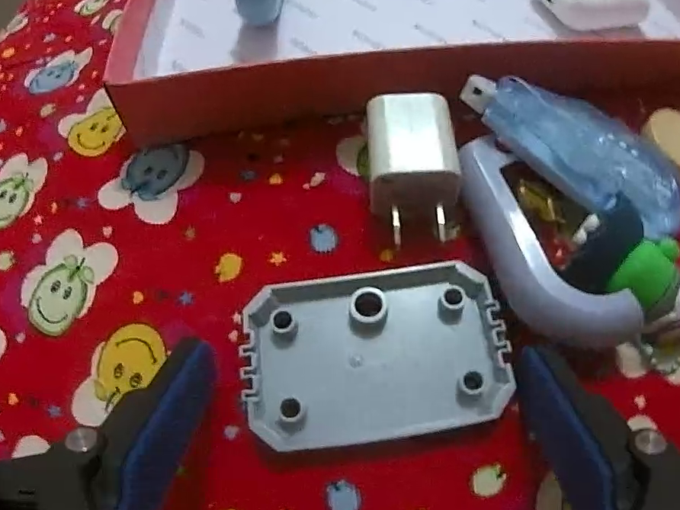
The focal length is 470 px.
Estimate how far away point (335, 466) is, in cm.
10.6
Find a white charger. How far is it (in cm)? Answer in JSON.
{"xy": [413, 151], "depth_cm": 12.6}
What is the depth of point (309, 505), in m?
0.100
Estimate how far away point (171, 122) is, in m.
0.153
